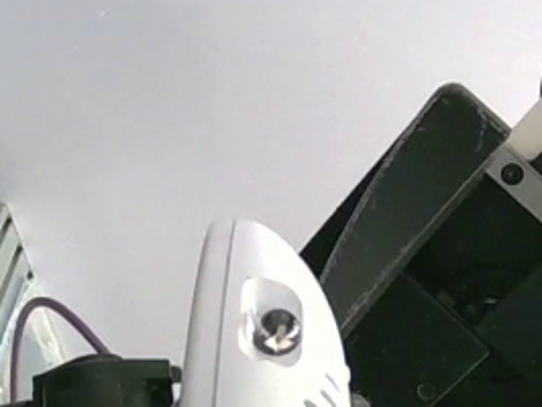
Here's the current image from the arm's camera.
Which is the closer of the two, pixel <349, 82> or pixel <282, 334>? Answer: Of pixel <349, 82> and pixel <282, 334>, the one in front from the camera's view is pixel <282, 334>.
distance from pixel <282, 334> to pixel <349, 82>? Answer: A straight line from pixel <282, 334> to pixel <349, 82> would be 63.6 cm long.
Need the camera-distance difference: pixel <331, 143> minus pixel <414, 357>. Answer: The camera's distance to pixel <331, 143> is greater than its distance to pixel <414, 357> by 50.1 cm.
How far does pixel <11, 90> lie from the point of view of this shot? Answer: The estimated depth of pixel <11, 90> from the camera is 69.3 cm.
